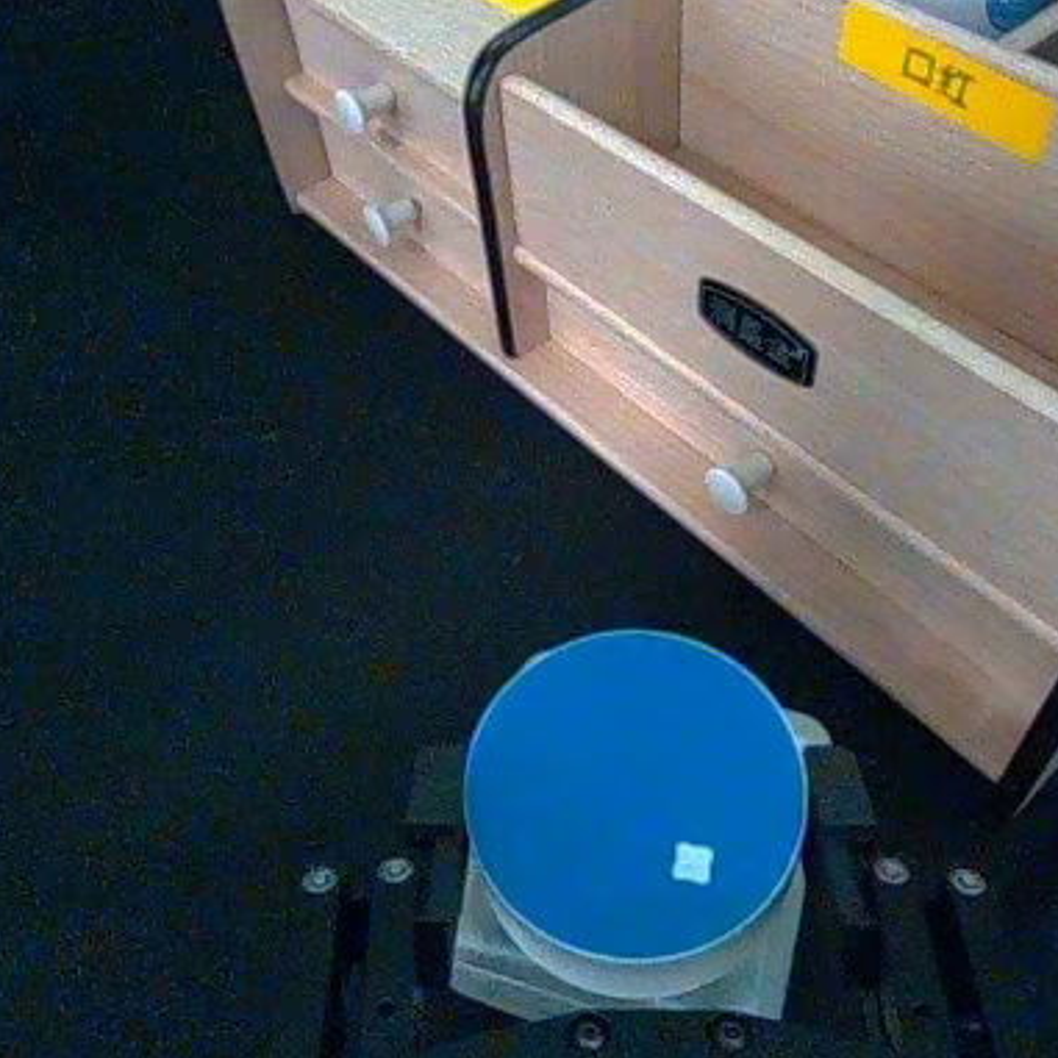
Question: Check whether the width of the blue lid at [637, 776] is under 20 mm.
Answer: no

